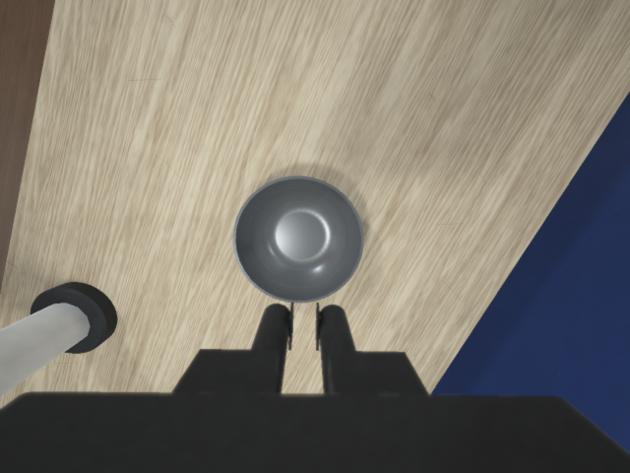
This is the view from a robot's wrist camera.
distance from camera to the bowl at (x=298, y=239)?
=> 0.292 m
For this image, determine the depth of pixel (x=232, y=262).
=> 0.301 m
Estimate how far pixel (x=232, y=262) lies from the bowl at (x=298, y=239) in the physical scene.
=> 0.088 m
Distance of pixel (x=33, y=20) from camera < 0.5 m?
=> Nope
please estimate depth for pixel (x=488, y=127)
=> 0.272 m
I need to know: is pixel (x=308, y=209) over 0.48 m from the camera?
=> Nope
